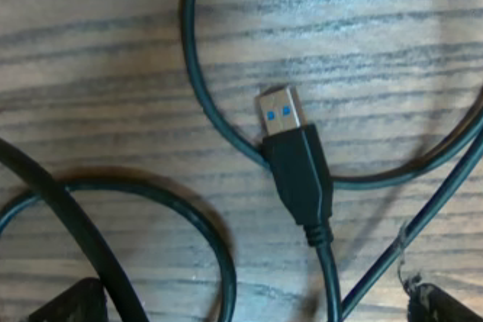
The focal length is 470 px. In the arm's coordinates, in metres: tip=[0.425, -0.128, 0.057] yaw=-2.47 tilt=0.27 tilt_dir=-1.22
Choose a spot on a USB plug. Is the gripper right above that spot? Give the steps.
USB plug: at (292, 145)
Spot straight below the gripper: (243, 204)
Gap right in the picture ≈ 0.014 m
Gap up in the picture ≈ 0.022 m
Picture right, in the arm's axes = (cos(yaw), sin(yaw)) = (cos(-2.47), sin(-2.47)) = (-0.783, -0.622)
Picture up, in the arm's axes = (-sin(yaw), cos(yaw)) = (0.622, -0.783)
Move = gap right × picture right + gap up × picture up = 0.014 × (-0.783, -0.622) + 0.022 × (0.622, -0.783) = (0.003, -0.026) m
New position = tip + move = (0.425, -0.128) + (0.003, -0.026) = (0.428, -0.154) m
Length of the move = √(0.003² + (-0.026)²) = 0.026 m
Lined up (within 0.02 m)? 0.026 ≥ 0.02, so no
